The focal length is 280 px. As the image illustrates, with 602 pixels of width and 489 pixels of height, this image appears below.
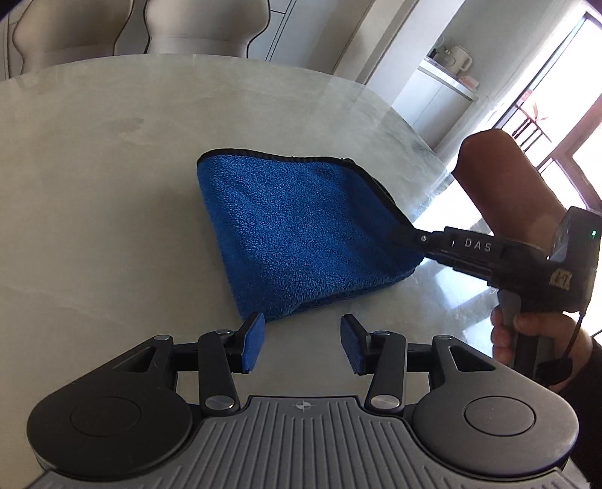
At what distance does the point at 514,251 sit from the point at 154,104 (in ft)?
1.359

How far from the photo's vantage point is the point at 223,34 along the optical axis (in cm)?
75.1

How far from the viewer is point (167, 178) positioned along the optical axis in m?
0.239

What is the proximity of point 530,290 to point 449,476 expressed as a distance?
17.7 cm

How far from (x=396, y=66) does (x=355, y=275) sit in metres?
1.333

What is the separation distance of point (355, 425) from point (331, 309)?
0.592 ft

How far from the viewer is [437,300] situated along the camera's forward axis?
290 millimetres

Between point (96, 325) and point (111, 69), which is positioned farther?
point (111, 69)

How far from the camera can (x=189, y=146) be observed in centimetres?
27.2

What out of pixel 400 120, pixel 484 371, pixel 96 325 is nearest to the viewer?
pixel 484 371

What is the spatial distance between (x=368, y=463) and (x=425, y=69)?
1.878 meters

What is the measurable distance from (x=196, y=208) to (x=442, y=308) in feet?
0.903

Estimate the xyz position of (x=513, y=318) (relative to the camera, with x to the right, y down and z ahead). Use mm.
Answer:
(159, 48, 168)

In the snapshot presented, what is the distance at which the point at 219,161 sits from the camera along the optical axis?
0.223 m

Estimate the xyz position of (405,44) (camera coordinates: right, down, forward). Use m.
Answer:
(0.466, -0.977, 0.978)

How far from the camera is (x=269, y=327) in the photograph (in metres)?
0.202

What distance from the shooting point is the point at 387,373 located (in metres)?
0.073

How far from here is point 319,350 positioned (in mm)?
209

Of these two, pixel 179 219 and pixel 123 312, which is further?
pixel 179 219

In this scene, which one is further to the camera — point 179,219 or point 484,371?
point 179,219

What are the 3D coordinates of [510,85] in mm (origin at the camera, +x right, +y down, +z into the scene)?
(1549, -1273, 1400)

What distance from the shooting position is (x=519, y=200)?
2.234 feet

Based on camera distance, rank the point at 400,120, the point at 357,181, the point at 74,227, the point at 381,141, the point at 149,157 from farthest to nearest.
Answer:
the point at 400,120 → the point at 381,141 → the point at 357,181 → the point at 149,157 → the point at 74,227
